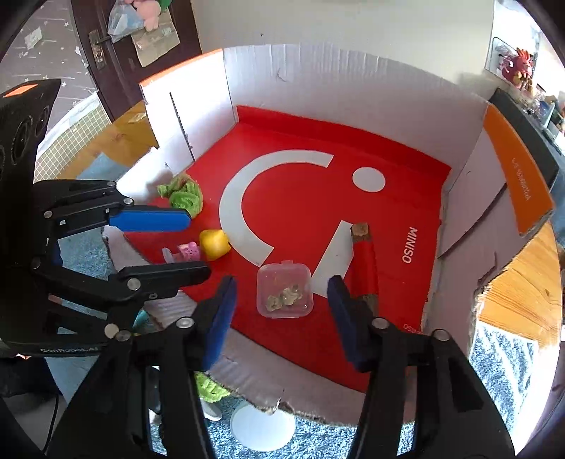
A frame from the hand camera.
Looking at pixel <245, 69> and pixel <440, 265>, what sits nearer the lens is pixel <440, 265>.
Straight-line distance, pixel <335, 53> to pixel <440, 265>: 200 mm.
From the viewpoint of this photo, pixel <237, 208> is 183 mm away.
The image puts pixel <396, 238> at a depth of 154 mm.
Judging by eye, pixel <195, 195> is 167 mm from the camera.
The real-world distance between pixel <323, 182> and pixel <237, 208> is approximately 80 mm.
